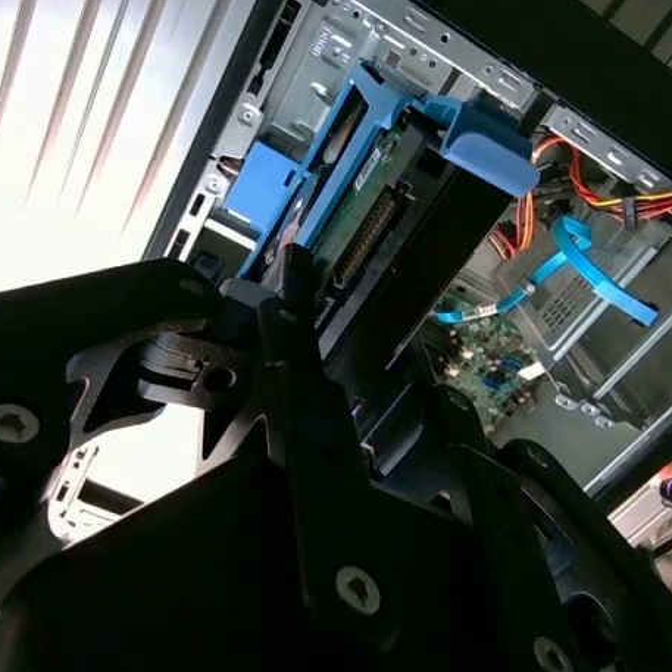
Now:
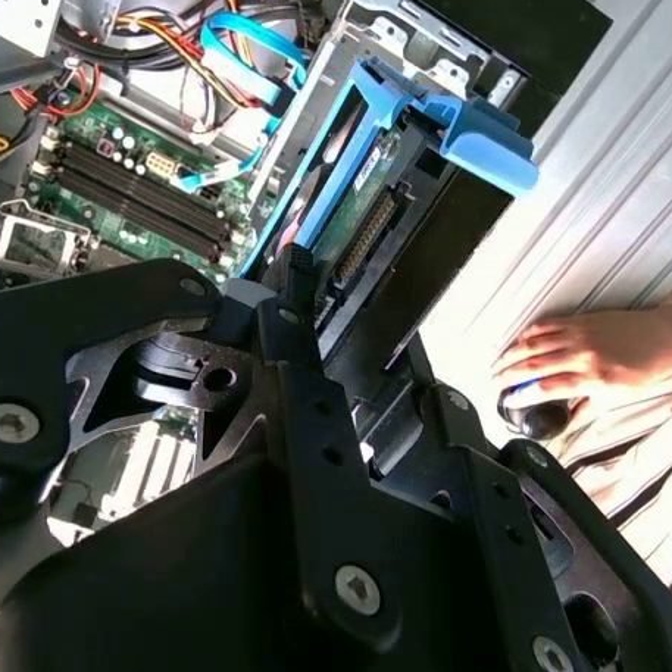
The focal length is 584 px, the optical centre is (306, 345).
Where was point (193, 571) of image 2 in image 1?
on the gripper
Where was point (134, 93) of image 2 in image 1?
hidden
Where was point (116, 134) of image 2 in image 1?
hidden
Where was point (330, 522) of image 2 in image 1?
on the gripper
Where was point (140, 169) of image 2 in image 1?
hidden
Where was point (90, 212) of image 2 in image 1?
hidden
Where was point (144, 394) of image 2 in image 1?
on the gripper
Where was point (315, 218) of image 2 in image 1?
moved
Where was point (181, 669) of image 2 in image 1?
on the gripper
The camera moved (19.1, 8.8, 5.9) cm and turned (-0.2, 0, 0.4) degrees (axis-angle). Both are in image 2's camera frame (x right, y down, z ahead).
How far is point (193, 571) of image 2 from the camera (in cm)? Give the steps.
Same point in image 1: it moves with the camera, so can't triangulate
Depth by eye ≈ 6.5 cm
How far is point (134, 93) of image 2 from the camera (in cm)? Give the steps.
Same point in image 1: hidden, so can't triangulate
Depth by eye ≈ 41.9 cm
